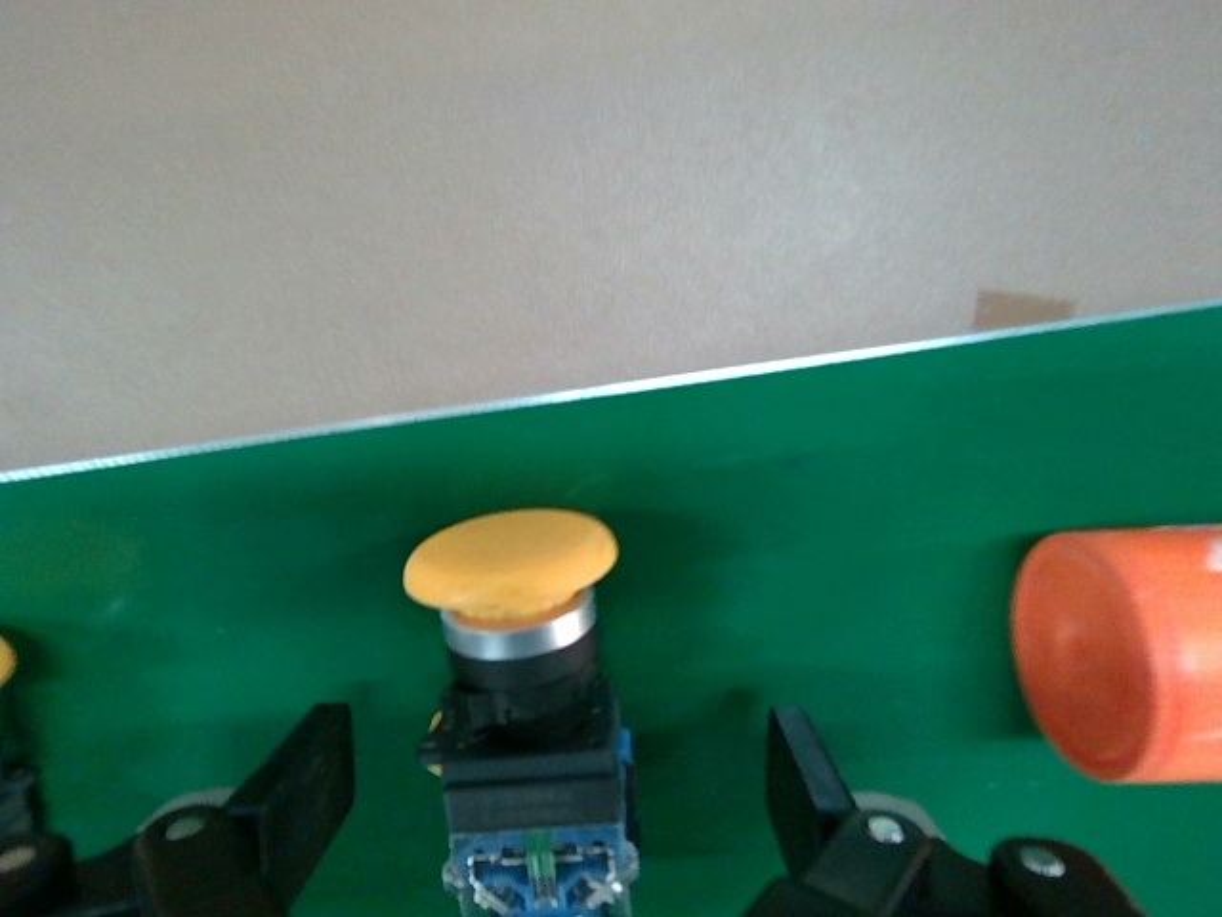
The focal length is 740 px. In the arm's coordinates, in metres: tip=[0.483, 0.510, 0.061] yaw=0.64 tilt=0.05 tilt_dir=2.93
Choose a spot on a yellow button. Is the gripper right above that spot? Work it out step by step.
Yellow button: at (510, 669)
Where the gripper would land: (567, 730)
Gap right in the picture ≈ -0.008 m
Gap up in the picture ≈ 0.023 m
Picture right, in the arm's axes = (cos(yaw), sin(yaw)) = (cos(0.64), sin(0.64)) = (0.802, 0.597)
Picture up, in the arm's axes = (-sin(yaw), cos(yaw)) = (-0.597, 0.802)
Move = gap right × picture right + gap up × picture up = -0.008 × (0.802, 0.597) + 0.023 × (-0.597, 0.802) = (-0.020, 0.014) m
Goal = tip + move = (0.483, 0.510) + (-0.020, 0.014) = (0.463, 0.524) m
Length of the move = √((-0.020)² + 0.014²) = 0.024 m
Lined up (within 0.02 m)? 0.024 ≥ 0.02, so no
